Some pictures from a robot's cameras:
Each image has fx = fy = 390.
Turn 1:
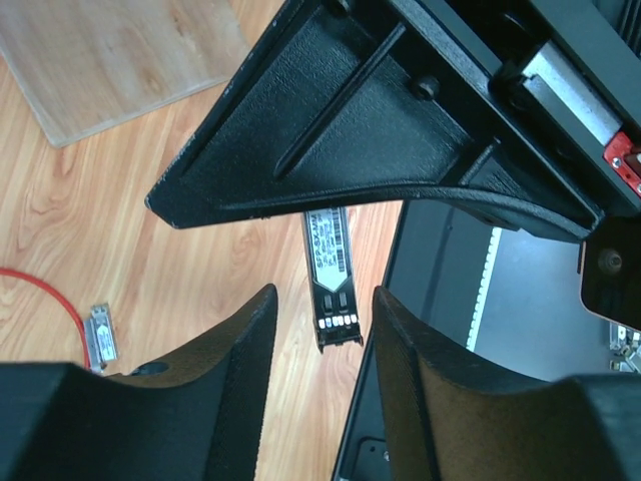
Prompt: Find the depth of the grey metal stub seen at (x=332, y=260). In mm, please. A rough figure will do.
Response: approximately 119 millimeters

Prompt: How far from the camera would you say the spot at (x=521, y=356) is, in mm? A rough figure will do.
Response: approximately 504 millimeters

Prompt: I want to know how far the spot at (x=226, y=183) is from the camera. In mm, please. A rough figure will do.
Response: approximately 105 millimeters

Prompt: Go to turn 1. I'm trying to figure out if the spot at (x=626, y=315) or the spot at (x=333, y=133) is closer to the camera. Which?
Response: the spot at (x=333, y=133)

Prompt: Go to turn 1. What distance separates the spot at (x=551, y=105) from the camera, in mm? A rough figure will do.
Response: approximately 89 millimeters

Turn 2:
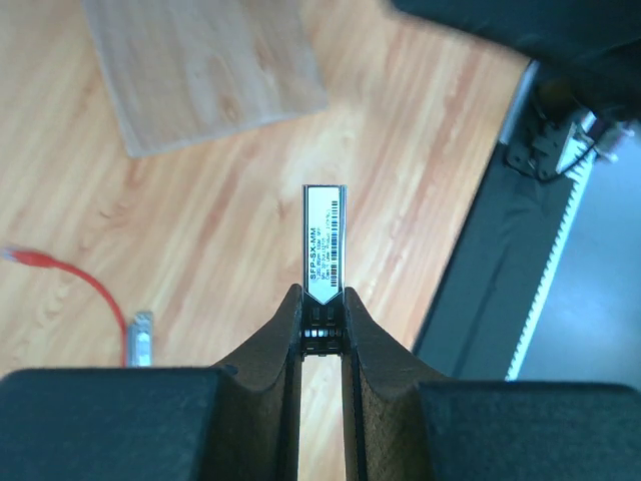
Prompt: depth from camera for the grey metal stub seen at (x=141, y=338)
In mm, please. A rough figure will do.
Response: approximately 401 millimeters

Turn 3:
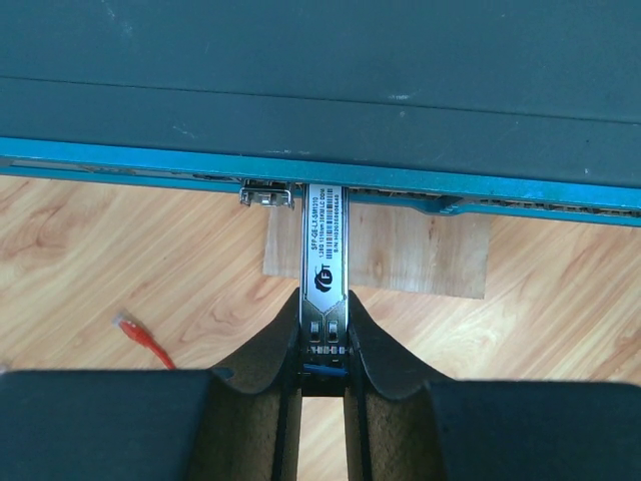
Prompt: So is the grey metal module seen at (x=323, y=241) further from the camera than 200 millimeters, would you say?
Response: no

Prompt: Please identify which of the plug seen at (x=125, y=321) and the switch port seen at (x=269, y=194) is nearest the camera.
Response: the switch port

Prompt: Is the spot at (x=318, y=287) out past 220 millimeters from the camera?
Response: no

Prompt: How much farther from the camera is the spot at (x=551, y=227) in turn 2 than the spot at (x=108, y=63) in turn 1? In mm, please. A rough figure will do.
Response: 103 millimeters

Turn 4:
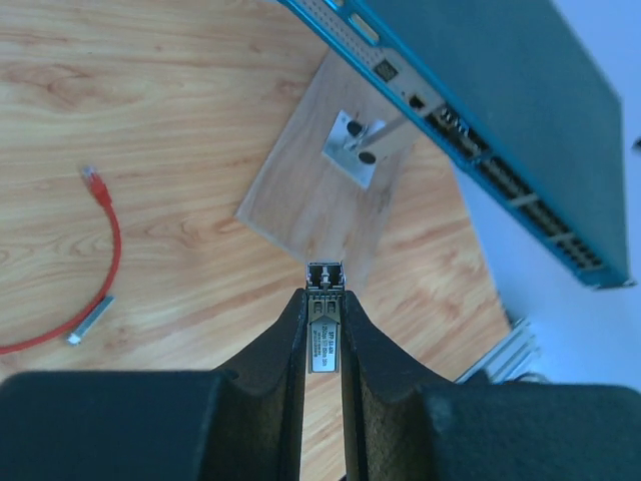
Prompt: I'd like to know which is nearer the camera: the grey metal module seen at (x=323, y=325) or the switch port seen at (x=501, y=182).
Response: the grey metal module

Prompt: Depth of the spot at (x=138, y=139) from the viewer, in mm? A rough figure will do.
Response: approximately 454 millimeters

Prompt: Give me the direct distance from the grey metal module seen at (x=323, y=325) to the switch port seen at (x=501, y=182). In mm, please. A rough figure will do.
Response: approximately 284 millimeters

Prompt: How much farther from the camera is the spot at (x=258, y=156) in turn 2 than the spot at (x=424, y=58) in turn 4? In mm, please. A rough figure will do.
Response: 156 millimeters

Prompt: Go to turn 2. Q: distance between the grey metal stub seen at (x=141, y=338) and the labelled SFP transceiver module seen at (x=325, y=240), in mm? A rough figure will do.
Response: approximately 359 millimeters

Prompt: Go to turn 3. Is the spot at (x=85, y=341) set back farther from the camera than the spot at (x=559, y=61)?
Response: yes

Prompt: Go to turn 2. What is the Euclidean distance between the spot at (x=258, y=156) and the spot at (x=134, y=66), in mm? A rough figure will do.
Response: approximately 157 millimeters

